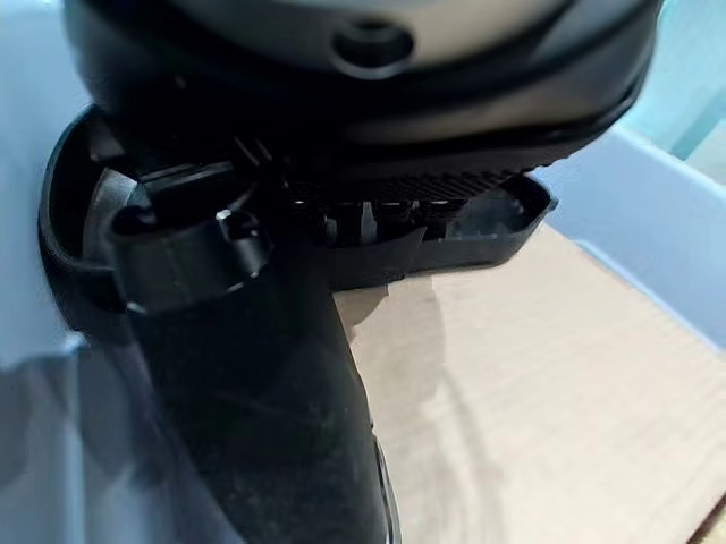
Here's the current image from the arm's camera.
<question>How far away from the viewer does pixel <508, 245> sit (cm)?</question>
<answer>18.8 cm</answer>
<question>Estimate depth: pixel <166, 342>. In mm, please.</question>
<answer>54 mm</answer>
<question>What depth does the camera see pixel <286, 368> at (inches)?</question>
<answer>2.5 in</answer>
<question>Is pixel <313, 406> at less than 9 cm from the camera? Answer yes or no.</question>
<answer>yes</answer>
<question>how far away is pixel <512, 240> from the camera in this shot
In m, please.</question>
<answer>0.188 m</answer>
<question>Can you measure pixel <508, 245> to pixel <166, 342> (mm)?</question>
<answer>177 mm</answer>
